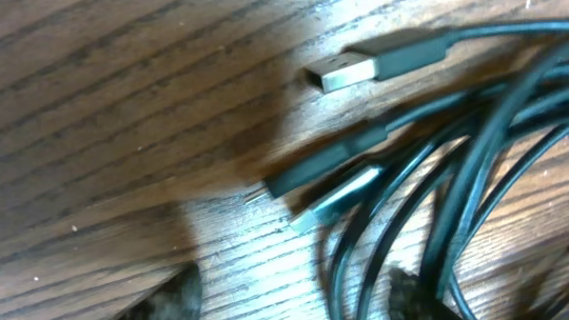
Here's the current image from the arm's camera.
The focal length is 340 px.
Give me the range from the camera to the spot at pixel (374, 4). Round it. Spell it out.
eight centimetres
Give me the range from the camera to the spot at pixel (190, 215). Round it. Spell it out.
ten centimetres
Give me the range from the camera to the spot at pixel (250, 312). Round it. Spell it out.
eleven centimetres
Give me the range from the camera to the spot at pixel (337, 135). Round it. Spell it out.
nine centimetres
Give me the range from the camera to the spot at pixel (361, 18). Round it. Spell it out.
eight centimetres
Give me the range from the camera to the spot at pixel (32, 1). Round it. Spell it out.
seven centimetres
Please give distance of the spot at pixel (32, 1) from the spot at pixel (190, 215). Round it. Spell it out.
six centimetres
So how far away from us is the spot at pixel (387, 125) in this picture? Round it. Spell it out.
nine centimetres
